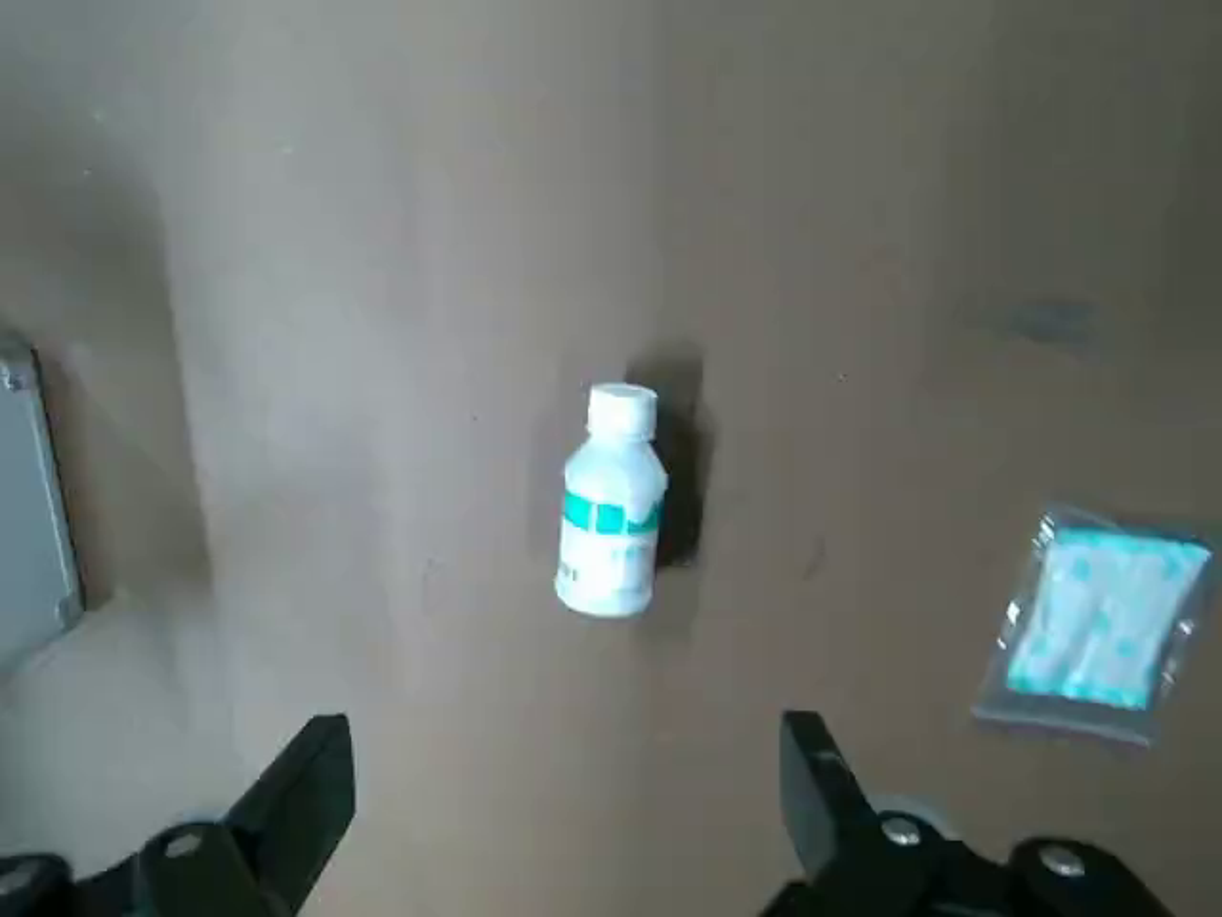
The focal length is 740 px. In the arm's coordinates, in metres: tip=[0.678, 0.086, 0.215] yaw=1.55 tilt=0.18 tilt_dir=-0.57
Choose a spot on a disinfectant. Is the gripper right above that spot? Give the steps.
Disinfectant: at (608, 526)
Where the gripper would land: (632, 483)
Gap right in the image ≈ -0.011 m
Gap up in the image ≈ -0.019 m
Image right, in the arm's axes = (cos(yaw), sin(yaw)) = (cos(1.55), sin(1.55)) = (0.021, 1.000)
Image up, in the arm's axes = (-sin(yaw), cos(yaw)) = (-1.000, 0.021)
Move = gap right · image right + gap up · image up = -0.011 · (0.021, 1.000) + (-0.019) · (-1.000, 0.021) = (0.019, -0.011) m
Target = tip + move = (0.678, 0.086) + (0.019, -0.011) = (0.697, 0.075) m
Length of the move = √(0.019² + (-0.011)²) = 0.022 m
Lined up (within 0.02 m)? 0.022 ≥ 0.02, so no
